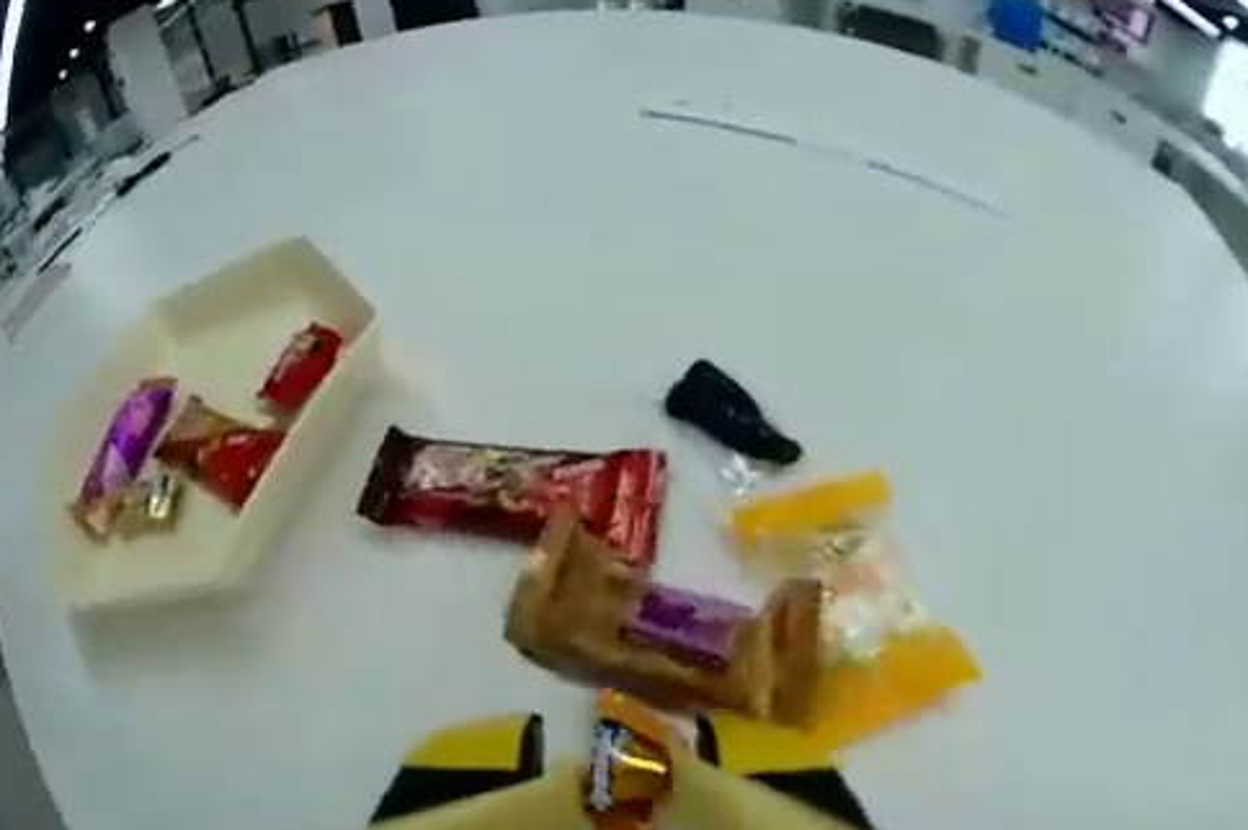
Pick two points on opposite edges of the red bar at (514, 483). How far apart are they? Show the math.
Real size: about 3.0 cm
Edge pixels: (506, 540), (520, 446)
Size in pixels = sqrt((520 - 506)^2 + (540 - 446)^2) = 95 px
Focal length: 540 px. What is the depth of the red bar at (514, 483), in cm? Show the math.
Distance from the camera = focal length * real size / size in pixels = 540 * 3.0 / 95 = 17.1 cm
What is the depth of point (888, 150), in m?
0.320
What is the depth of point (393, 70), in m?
0.597
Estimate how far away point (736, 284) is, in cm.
22.9
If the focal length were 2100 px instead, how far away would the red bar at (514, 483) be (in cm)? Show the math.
Distance from the camera = focal length * real size / size in pixels = 2100 * 3.0 / 95 = 66.3 cm
